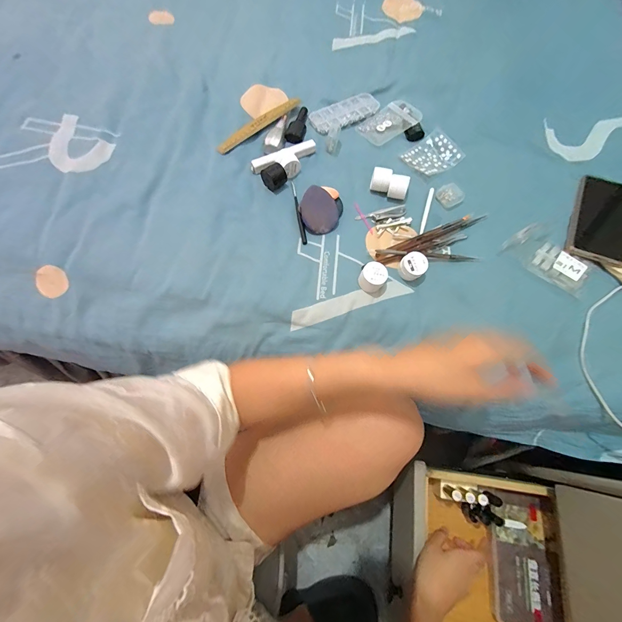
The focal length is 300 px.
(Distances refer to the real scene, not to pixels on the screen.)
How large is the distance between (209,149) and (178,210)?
12.9 centimetres

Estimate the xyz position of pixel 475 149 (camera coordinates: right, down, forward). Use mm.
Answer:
(280, -275, 511)

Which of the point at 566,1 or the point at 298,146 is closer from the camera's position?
the point at 298,146

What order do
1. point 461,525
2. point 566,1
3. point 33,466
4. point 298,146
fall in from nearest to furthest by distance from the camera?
1. point 33,466
2. point 298,146
3. point 461,525
4. point 566,1

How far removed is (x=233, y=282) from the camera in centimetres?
42.3

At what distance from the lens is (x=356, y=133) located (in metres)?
0.525

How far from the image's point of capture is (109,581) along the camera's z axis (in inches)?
7.38

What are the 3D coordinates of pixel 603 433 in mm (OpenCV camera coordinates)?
(411, 173, 422)

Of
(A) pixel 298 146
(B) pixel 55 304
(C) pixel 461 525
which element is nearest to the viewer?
(B) pixel 55 304

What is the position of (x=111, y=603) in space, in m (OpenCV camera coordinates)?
(-0.121, 0.177, 0.183)

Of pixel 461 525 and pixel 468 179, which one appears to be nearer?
pixel 468 179

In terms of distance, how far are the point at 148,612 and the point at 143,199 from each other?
18.75 inches

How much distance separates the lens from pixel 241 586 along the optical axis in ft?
1.266

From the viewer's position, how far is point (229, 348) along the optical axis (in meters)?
0.426

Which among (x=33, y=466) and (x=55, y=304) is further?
(x=55, y=304)

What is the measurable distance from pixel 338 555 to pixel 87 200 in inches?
33.38

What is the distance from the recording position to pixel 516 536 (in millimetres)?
514

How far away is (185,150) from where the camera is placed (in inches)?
19.50

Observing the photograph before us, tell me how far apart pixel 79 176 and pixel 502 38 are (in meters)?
0.824

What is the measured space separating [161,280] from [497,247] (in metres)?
0.488

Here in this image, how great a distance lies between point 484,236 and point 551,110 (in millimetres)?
313

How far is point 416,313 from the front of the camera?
1.351ft

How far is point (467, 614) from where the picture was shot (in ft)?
1.717
